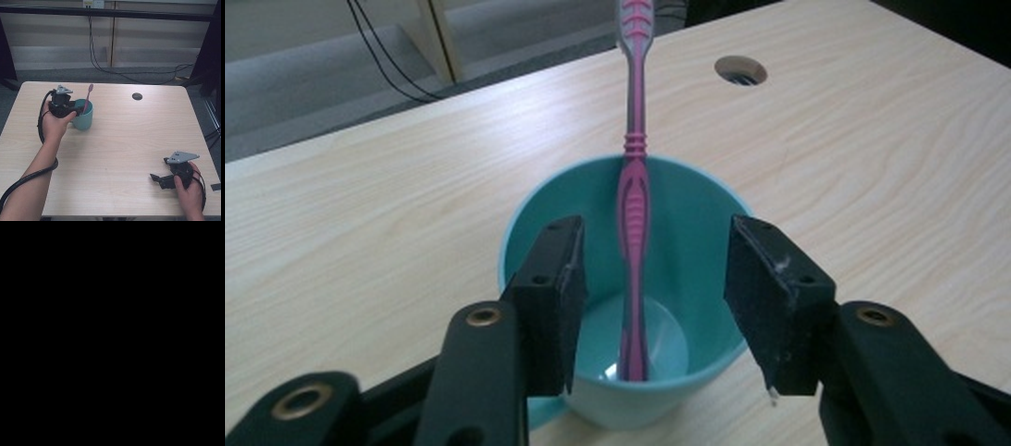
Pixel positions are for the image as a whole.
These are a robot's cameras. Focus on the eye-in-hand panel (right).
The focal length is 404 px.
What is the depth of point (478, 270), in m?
0.23
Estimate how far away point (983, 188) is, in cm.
30.0
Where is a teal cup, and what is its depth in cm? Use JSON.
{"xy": [707, 231], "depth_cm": 16.3}
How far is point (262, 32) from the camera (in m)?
1.02
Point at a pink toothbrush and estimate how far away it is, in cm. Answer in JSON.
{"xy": [634, 231], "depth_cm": 15.2}
